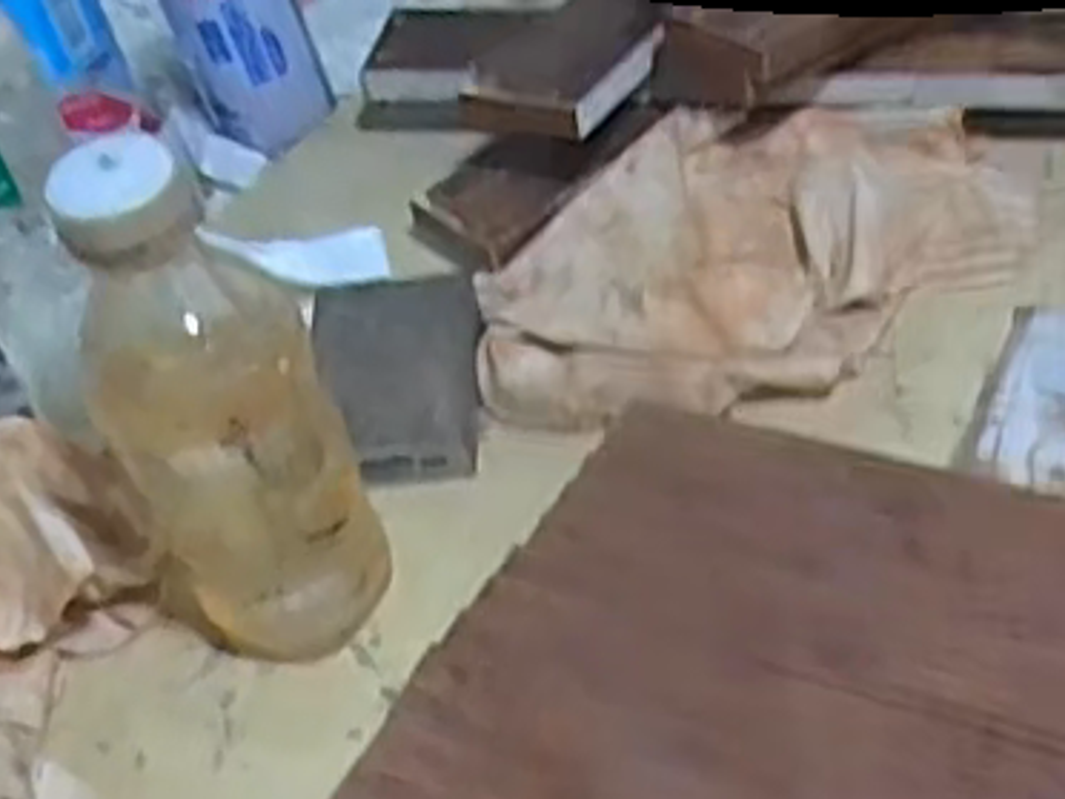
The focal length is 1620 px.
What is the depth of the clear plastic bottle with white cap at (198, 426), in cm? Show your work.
Endpoints: (110, 135), (309, 660)
True size ≈ 18.8 cm
Size in pixels = sqrt((309 - 110)^2 + (660 - 135)^2) = 561 px
Distance from the camera = focal length * true size / size in pixels = 1620 * 18.8 / 561 = 54.3 cm
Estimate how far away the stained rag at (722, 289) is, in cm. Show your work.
Endpoints: (474, 285), (1036, 216)
True size ≈ 25.3 cm
Size in pixels = sqrt((1036 - 474)^2 + (285 - 216)^2) = 566 px
Distance from the camera = focal length * true size / size in pixels = 1620 * 25.3 / 566 = 72.4 cm
